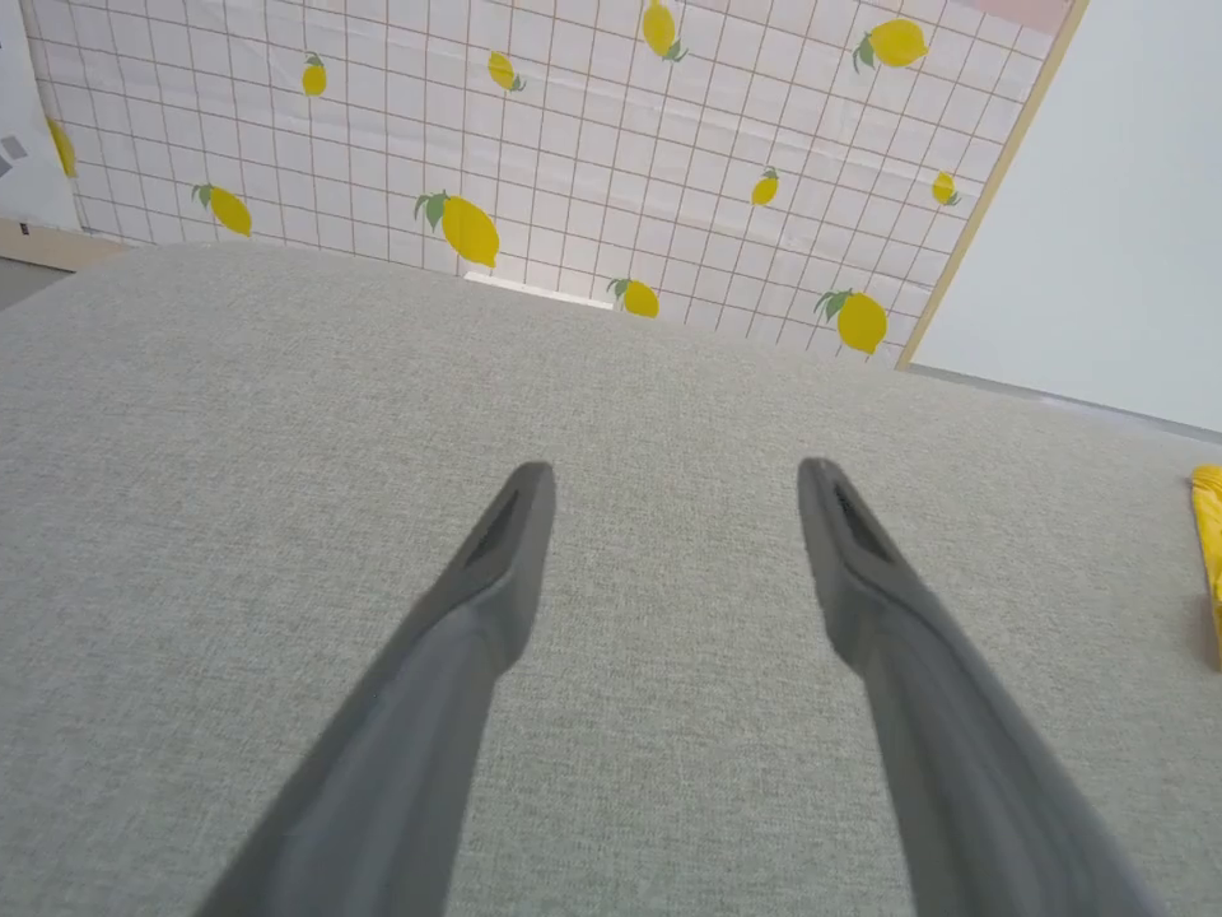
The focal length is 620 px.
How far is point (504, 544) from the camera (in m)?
0.09
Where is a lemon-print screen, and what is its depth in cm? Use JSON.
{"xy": [553, 139], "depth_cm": 79.7}
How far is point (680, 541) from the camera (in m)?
0.24
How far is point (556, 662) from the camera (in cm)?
19.0
